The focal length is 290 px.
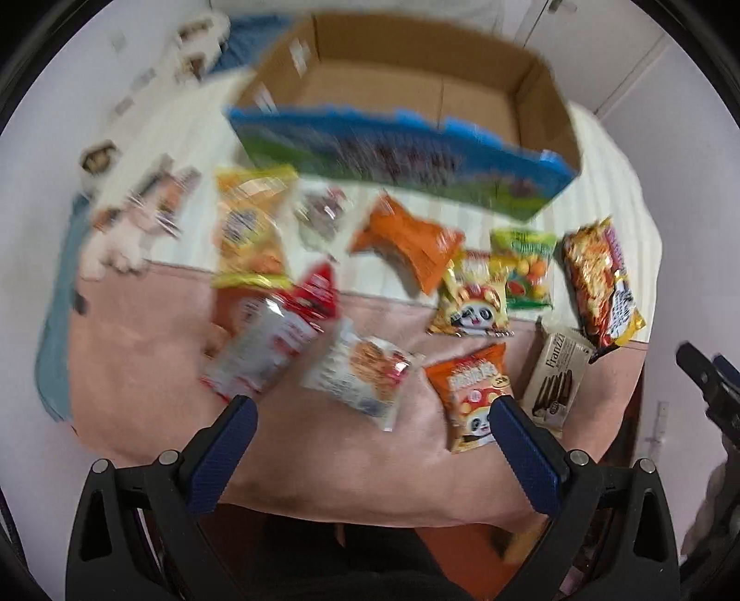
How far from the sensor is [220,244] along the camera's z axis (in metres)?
0.30

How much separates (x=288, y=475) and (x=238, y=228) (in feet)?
0.95

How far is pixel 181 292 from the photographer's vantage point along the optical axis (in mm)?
301

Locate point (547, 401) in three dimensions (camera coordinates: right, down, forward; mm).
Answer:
(194, 94, 263)

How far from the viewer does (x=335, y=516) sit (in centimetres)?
28.9

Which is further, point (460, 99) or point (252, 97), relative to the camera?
point (460, 99)

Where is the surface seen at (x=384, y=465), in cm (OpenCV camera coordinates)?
(1.4, 16.9, 29.3)

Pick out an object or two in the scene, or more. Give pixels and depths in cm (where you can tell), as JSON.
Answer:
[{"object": "open cardboard box", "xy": [407, 107]}, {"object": "noodle bag", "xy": [601, 287], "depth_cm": 26.5}, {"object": "orange panda packet", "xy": [472, 393], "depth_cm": 27.1}, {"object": "wafer packet", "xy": [555, 379], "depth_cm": 26.6}, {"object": "white noodle packet", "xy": [361, 375], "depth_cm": 29.0}, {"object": "red-and-white packet", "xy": [273, 342], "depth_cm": 28.6}]

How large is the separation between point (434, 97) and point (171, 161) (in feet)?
1.43

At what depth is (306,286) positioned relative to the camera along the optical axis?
293 mm

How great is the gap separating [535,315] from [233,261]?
1.166 ft

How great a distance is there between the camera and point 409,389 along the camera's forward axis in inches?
11.55

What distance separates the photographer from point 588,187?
1.177 feet

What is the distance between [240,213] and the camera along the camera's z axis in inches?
11.82

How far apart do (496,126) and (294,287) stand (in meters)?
0.41

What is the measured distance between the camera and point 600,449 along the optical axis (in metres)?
0.31
